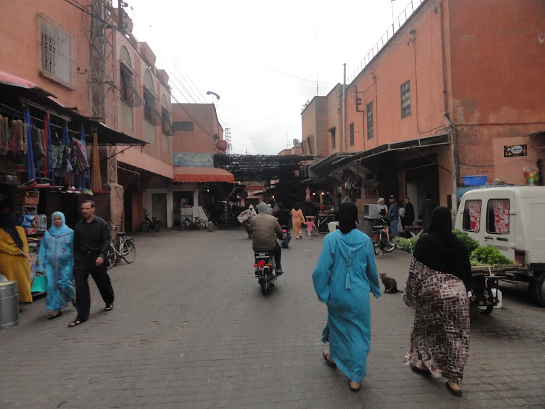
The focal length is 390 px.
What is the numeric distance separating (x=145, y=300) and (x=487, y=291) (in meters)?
5.47

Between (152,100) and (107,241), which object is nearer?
(107,241)

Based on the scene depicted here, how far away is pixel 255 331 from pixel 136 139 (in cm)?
739

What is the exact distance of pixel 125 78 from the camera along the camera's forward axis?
15.3 m

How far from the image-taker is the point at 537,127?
1180 centimetres

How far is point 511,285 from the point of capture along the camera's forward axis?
7836mm

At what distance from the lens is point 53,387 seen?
11.7 ft

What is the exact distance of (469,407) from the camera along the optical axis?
10.2 feet

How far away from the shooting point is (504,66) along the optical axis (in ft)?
39.0

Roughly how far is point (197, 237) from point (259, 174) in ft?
49.6

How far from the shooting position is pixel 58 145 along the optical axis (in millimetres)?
7910

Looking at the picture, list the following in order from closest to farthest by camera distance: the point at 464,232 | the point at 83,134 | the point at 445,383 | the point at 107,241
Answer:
the point at 445,383
the point at 107,241
the point at 464,232
the point at 83,134

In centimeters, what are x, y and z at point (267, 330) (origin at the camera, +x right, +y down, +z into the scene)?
(-7, 166, 507)

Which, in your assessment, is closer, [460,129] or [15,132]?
[15,132]

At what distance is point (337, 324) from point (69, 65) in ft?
35.7

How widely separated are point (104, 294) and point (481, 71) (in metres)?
12.2

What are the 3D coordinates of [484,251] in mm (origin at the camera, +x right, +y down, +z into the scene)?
(3020, 674, 5484)

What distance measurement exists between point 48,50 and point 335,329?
10.2m

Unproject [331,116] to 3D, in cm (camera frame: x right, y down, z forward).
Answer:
(418, -626, 2736)

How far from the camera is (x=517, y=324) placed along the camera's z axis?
5293 mm

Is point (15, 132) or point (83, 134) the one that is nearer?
point (15, 132)

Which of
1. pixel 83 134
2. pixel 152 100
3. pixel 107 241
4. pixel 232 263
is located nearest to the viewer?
pixel 107 241

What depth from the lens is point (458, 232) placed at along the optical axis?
6469 mm
